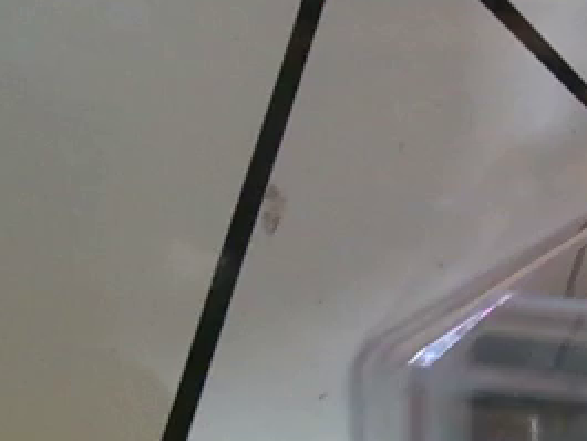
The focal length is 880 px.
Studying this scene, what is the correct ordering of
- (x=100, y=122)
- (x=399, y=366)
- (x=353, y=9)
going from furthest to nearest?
(x=399, y=366), (x=353, y=9), (x=100, y=122)

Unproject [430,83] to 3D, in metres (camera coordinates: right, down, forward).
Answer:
(0.020, -0.020, 0.127)

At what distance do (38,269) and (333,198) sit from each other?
0.137 ft

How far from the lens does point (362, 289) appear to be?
0.405 ft

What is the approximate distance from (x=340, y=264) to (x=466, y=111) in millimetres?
35

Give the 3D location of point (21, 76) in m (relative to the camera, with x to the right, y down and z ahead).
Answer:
(-0.023, -0.013, 0.081)

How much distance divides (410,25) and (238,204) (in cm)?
3.8

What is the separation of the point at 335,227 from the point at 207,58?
0.031 meters

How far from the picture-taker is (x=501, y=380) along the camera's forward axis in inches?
5.25

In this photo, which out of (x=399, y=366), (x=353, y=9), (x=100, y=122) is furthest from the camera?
(x=399, y=366)

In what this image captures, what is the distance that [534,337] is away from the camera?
0.136 meters

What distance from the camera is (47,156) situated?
3.33 inches

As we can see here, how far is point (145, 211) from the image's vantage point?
0.307ft

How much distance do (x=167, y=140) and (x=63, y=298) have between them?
0.74 inches

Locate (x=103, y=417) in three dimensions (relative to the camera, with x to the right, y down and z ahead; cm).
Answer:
(-1.9, 2.0, 9.4)

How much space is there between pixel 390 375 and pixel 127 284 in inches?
2.06

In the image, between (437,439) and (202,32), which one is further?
(437,439)

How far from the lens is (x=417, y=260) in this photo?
132 mm

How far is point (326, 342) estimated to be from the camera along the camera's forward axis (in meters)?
0.120

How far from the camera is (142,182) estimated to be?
0.304 feet

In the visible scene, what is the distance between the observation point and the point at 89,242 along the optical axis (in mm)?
89

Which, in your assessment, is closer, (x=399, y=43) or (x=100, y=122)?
(x=100, y=122)
